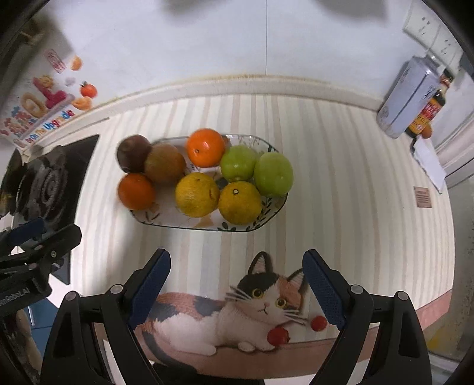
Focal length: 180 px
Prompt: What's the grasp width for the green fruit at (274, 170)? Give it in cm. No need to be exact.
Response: 5 cm

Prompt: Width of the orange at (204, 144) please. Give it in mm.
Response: 60 mm

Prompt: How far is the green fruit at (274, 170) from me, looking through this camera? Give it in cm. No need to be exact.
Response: 23 cm

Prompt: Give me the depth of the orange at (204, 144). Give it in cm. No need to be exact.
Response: 26 cm

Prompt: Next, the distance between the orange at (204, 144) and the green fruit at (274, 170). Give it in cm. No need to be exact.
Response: 11 cm

